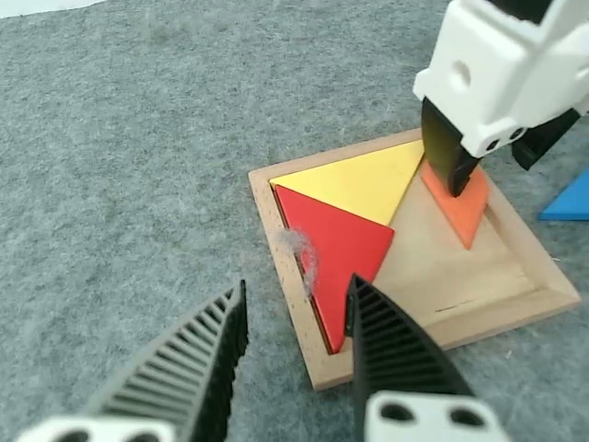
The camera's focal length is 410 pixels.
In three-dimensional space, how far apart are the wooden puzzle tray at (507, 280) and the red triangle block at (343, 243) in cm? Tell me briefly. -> Close to 7.7cm.
